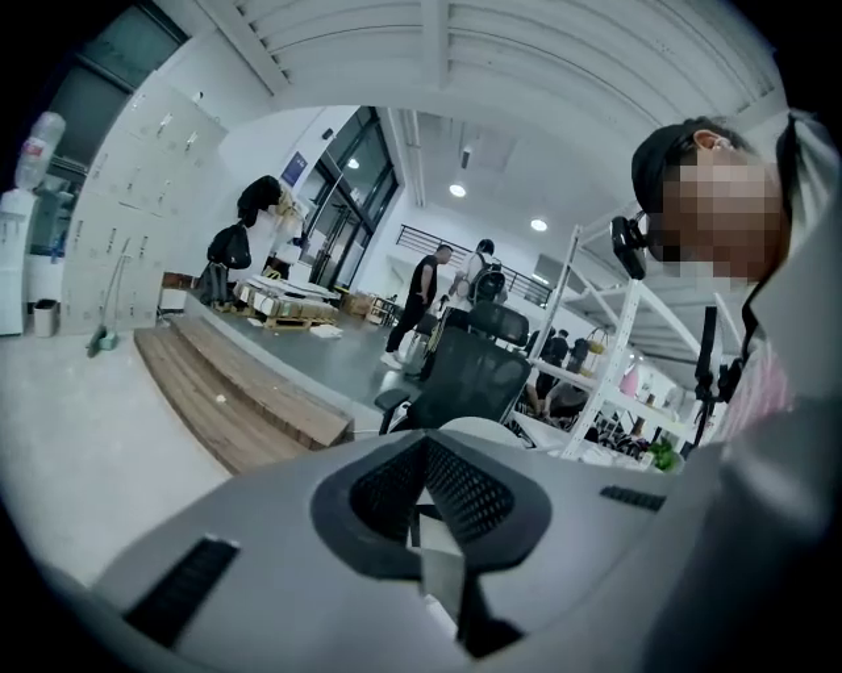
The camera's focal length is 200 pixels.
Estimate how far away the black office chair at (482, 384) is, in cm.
104.0
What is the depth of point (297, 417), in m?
0.962
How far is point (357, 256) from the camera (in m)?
5.429
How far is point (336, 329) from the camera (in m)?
2.569
